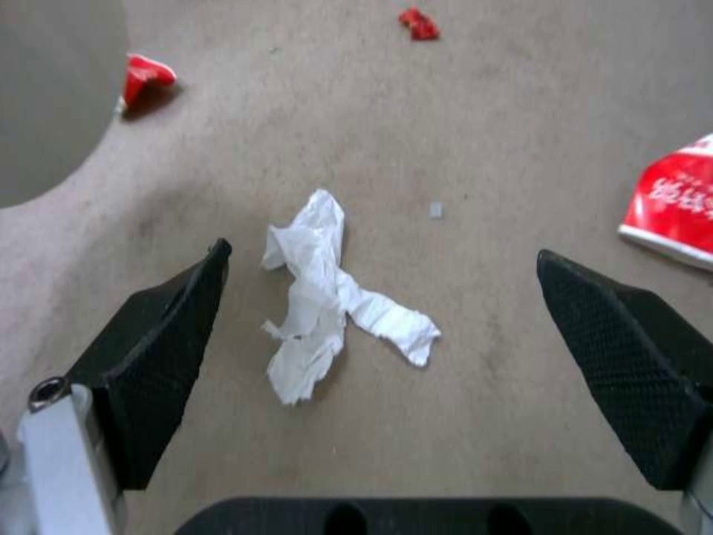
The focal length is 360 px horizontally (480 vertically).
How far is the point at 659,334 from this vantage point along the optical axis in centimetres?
7.9

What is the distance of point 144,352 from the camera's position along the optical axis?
0.252ft

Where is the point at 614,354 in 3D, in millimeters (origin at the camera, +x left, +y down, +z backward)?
(-63, 16, -88)

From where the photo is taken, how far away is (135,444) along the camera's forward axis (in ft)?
0.246

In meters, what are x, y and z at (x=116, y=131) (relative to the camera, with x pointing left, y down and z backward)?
(0.327, -0.139, -0.483)

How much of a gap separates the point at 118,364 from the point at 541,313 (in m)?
0.312

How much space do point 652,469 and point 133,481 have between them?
114 mm

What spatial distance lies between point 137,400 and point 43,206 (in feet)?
1.617

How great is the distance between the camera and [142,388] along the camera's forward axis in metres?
0.076

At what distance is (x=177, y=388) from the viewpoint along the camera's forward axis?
0.294 ft

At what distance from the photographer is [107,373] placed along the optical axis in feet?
0.235

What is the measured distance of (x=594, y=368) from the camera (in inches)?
3.79

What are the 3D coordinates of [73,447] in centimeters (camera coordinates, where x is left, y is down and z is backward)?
(4.9, 2.3, -6.1)

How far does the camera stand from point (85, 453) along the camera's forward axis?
0.060 metres

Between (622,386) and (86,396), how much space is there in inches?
4.61

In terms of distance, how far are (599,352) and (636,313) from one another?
13 mm

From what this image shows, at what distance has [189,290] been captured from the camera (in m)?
0.096

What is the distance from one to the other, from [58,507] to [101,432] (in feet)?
0.048
